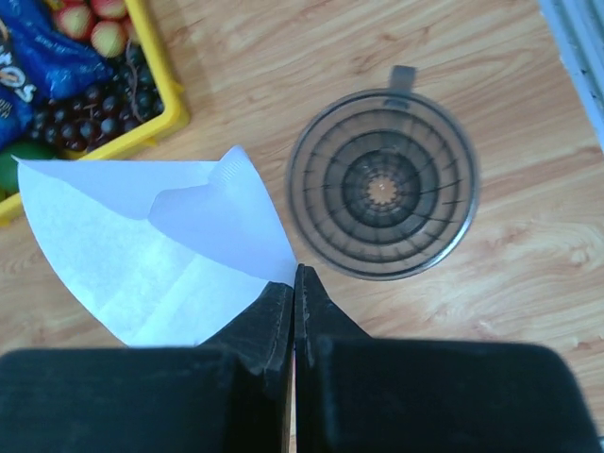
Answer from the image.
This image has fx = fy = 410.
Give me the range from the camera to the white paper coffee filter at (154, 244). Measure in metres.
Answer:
0.162
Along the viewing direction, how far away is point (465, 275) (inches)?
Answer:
16.2
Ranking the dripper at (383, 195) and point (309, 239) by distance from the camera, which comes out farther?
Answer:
dripper at (383, 195)
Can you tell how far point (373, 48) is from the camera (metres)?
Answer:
0.428
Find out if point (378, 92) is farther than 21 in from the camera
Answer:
no
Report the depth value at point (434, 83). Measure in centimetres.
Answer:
41.4
